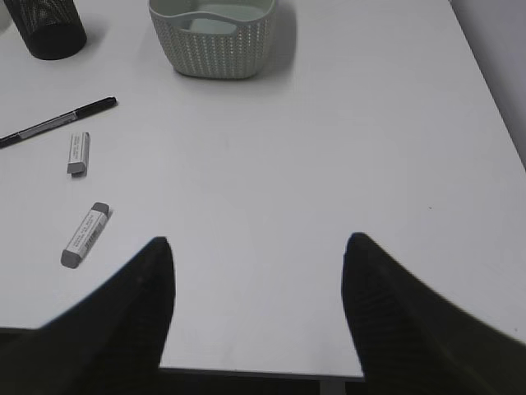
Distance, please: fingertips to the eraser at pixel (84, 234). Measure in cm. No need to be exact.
roughly 31 cm

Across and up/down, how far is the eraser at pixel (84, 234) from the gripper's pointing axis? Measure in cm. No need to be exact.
left: 16 cm; down: 13 cm

